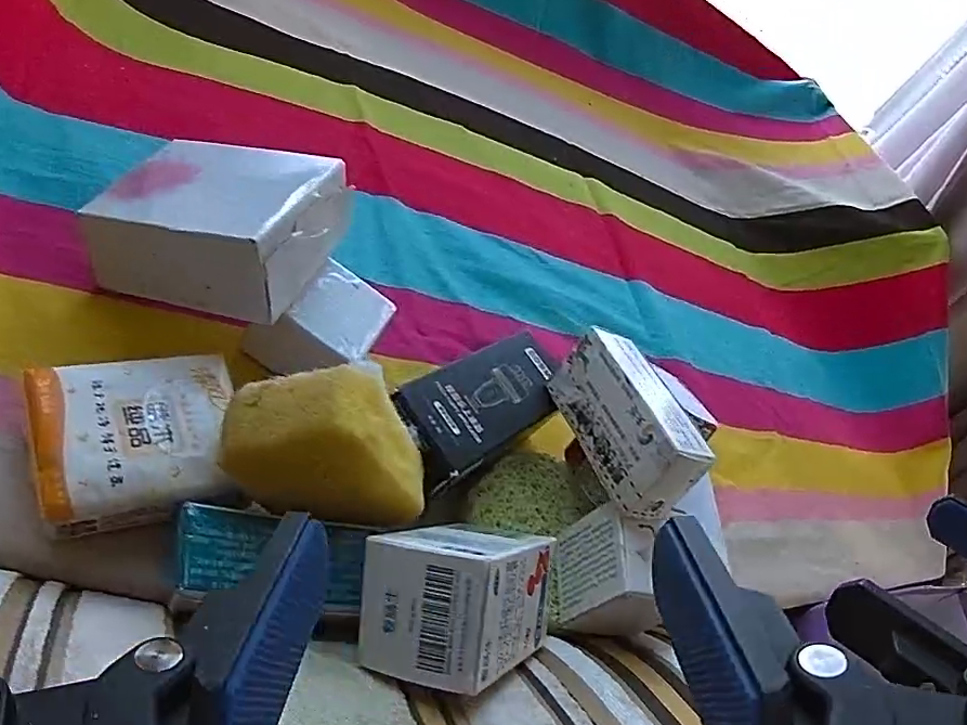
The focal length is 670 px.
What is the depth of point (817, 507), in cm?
42.1
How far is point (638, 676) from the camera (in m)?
0.215
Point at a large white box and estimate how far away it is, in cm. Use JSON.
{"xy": [217, 230], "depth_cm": 20.4}
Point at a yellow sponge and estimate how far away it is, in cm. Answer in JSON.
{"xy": [318, 456], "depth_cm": 18.1}
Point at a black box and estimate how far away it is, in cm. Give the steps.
Position in the image: (483, 410)
Endpoints: (459, 359), (503, 452)
Apparent size = √((503 − 459)² + (452 − 359)²) = 103 px
True size ≈ 4.0 cm
Depth = focal length × true size ÷ apparent size = 670 × 4.0 ÷ 103 = 26.0 cm
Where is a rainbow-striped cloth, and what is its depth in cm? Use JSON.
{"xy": [498, 121], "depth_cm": 49.1}
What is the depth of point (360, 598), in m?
0.199
